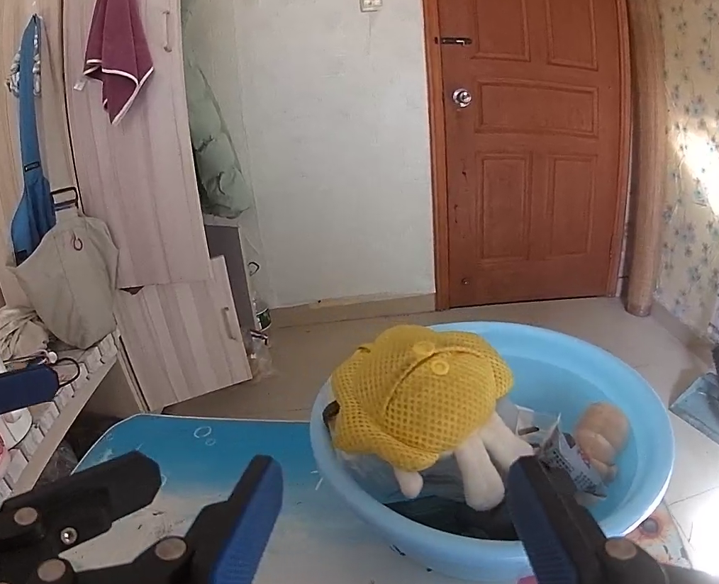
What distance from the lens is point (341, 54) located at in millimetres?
1436

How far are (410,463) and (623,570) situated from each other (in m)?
0.157

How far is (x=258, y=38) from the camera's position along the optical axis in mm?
1390

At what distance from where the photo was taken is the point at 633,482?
21.0cm

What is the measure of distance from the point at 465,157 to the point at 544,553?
5.480 ft

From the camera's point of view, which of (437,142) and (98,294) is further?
(437,142)

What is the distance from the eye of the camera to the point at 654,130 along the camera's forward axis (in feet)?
4.509

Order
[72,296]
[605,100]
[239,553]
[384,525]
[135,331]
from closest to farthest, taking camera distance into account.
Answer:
[239,553] < [384,525] < [72,296] < [135,331] < [605,100]

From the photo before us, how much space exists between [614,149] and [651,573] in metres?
1.944

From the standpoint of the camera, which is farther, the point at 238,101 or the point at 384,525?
the point at 238,101

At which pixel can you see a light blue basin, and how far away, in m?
(450, 554), 0.174 m

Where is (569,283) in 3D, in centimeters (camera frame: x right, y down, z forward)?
(93.9, -5.9, 180.5)

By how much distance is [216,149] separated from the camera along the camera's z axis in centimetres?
122.3

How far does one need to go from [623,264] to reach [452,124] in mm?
1010

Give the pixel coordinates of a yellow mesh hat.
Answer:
(415,402)

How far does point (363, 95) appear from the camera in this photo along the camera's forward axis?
1.501 meters

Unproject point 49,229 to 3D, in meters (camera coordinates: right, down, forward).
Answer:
(-0.723, -0.170, 0.821)

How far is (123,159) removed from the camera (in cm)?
87.4

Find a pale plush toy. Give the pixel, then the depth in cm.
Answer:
[486,469], 21.2 cm

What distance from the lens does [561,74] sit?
144.9 cm
